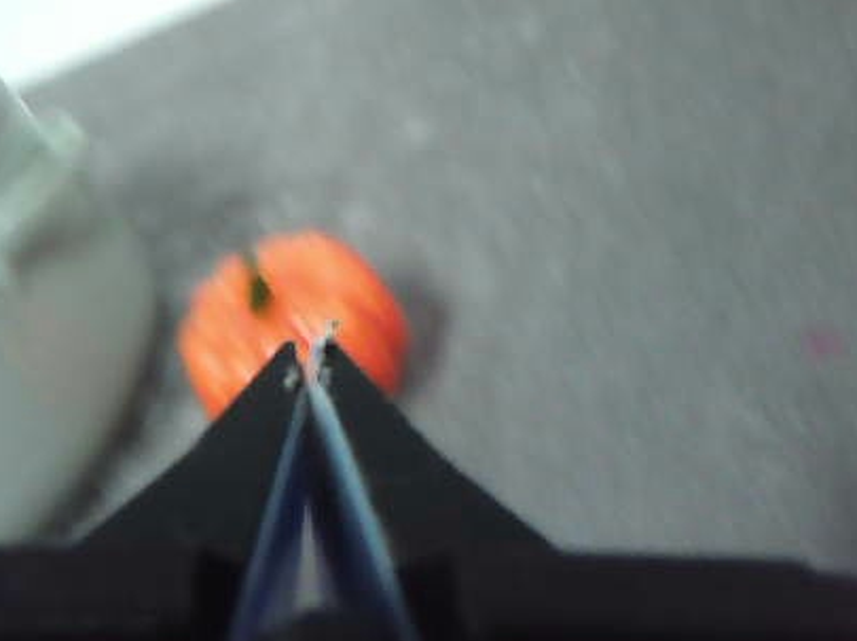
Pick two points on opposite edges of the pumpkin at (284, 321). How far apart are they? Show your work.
Actual span ≈ 8.5 cm
Edge pixels: (178, 337), (400, 305)
Span in pixels = √((400 - 178)² + (337 - 305)²) = 224 px
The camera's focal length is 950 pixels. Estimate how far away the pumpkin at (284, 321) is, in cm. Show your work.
Distance from the camera = focal length · actual span / span in pixels = 950 · 8.5 / 224 = 36.0 cm
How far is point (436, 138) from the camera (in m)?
0.478
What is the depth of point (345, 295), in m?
0.334
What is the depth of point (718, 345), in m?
0.295
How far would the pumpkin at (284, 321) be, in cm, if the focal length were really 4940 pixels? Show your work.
Distance from the camera = focal length · actual span / span in pixels = 4940 · 8.5 / 224 = 187.5 cm
